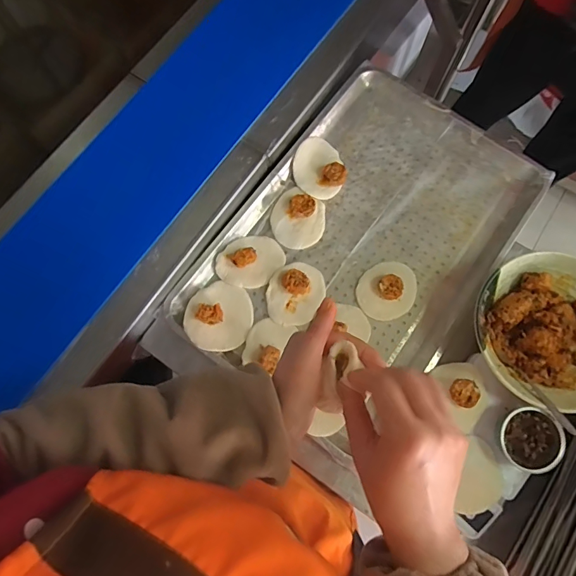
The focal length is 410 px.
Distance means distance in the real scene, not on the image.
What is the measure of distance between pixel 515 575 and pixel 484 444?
179 mm

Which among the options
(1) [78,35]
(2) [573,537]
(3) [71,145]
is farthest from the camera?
(1) [78,35]

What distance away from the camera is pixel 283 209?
2.239 feet

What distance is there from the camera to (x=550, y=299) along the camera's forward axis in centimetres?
59.5

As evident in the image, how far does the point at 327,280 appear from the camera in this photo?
2.177ft

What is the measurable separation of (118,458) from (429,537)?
8.62 inches

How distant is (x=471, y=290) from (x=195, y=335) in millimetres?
434

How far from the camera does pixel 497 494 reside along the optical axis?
55.0 centimetres

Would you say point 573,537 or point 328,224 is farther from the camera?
point 328,224

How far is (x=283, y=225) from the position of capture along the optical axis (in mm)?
675

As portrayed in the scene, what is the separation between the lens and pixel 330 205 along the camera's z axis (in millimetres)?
688

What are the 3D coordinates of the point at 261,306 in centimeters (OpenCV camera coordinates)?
(-4.2, 2.9, 64.8)

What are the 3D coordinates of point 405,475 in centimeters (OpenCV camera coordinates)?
(7.7, 12.3, 26.8)

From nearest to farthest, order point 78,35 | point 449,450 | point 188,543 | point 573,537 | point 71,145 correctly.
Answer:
point 188,543
point 449,450
point 573,537
point 71,145
point 78,35

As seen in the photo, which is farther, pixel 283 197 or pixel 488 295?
pixel 283 197

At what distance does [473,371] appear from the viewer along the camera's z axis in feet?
1.943

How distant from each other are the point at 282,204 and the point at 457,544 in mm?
527

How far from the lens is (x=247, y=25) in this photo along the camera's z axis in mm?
759

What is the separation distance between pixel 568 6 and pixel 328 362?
678mm

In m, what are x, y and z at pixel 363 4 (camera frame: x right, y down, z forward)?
(0.132, -0.501, 0.722)

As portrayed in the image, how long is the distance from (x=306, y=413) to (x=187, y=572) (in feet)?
0.497

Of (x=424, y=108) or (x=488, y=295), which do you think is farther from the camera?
(x=424, y=108)

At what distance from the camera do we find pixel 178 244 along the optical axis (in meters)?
0.623
